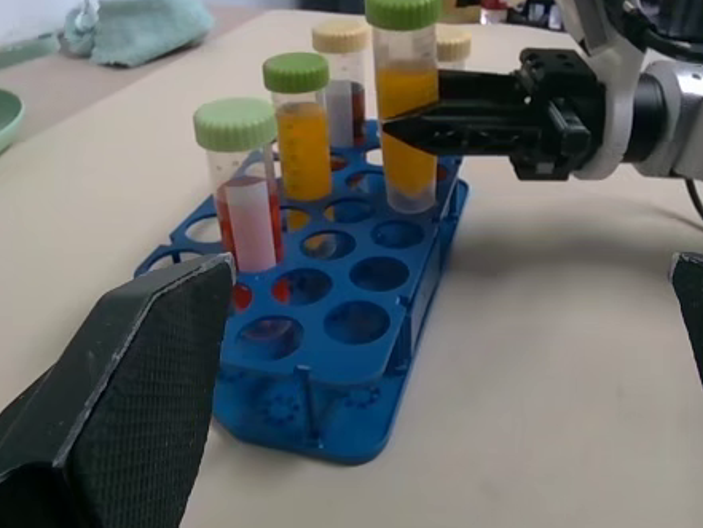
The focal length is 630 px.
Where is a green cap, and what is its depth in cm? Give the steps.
Pixel: (400, 3)
Edge pixels: (365, 5), (440, 5)
Size in pixels = 440 - 365 = 75 px
Real size ~ 3.3 cm
Distance = focal length * real size / size in pixels = 630 * 3.3 / 75 = 27.7 cm
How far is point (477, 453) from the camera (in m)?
0.256
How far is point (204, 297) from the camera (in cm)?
9.0
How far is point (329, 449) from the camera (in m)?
0.253
